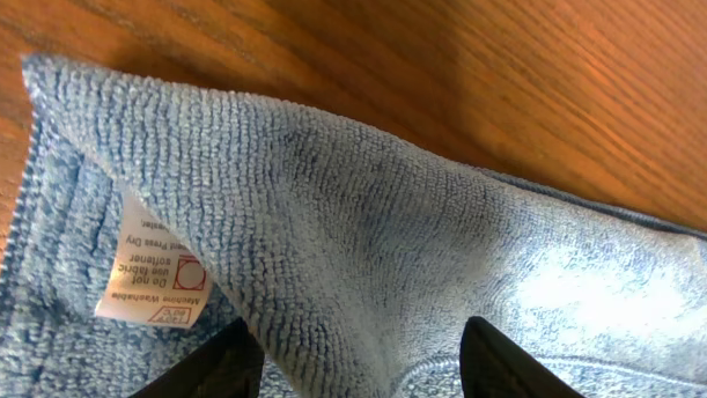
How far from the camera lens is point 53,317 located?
8.6 cm

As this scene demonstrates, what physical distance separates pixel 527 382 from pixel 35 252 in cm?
10.7

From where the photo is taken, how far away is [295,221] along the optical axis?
3.45 inches

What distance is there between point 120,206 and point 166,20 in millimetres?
58

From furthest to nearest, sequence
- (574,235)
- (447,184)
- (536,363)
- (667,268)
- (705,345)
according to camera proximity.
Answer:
(705,345), (667,268), (574,235), (447,184), (536,363)

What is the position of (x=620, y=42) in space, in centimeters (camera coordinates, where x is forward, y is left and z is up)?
(18.2, -13.1, 7.7)

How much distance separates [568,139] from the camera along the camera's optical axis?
0.170m

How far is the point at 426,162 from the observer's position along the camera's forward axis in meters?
0.113

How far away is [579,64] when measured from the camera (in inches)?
6.75

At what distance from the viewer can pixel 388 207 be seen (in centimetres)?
10.9

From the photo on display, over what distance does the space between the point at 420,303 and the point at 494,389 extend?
0.049 meters

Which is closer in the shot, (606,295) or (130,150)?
(130,150)

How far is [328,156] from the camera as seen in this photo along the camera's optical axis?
9.8 cm

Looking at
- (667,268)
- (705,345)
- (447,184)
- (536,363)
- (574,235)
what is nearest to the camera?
(536,363)

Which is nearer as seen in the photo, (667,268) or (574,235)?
(574,235)

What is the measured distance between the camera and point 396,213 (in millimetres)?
111

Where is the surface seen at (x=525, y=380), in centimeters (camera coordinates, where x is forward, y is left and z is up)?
(6.2, -2.9, -3.1)

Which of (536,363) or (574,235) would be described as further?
(574,235)

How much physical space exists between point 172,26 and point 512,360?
123mm

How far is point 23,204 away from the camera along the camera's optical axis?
8.7cm

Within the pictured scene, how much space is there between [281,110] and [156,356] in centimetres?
6.7

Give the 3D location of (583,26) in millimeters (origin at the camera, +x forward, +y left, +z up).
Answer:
(172, -107, 80)

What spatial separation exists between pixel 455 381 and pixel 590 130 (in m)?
0.131
